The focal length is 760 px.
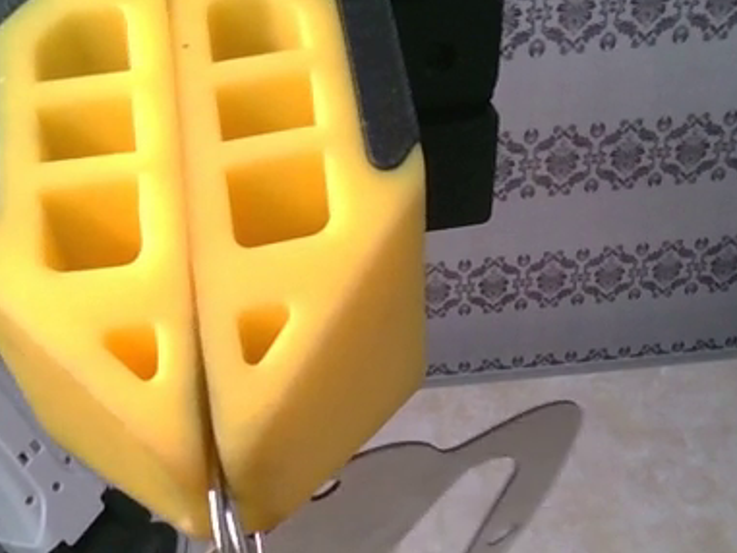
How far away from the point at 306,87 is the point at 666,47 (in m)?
0.656

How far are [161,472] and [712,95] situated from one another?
72.4 cm

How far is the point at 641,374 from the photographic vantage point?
0.769 metres

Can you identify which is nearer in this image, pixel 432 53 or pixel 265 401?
pixel 265 401

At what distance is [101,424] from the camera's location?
0.072m

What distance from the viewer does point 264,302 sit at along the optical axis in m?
0.073

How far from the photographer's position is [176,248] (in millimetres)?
75

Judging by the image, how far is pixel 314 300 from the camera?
73mm

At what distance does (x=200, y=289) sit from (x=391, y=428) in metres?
0.679

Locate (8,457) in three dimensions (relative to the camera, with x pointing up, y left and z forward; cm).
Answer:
(-10.6, 21.1, 43.0)

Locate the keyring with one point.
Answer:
(233, 534)

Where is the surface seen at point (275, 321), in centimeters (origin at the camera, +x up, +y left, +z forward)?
(-0.4, 0.9, 7.4)

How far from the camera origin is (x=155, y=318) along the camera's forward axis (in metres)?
0.071

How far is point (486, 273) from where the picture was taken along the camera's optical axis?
2.575 ft

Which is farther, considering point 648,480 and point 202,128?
point 648,480

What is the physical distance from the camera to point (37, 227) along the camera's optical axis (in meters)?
0.076

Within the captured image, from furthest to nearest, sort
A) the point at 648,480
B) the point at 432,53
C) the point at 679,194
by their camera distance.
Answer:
1. the point at 679,194
2. the point at 648,480
3. the point at 432,53

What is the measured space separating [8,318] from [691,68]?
0.704 metres
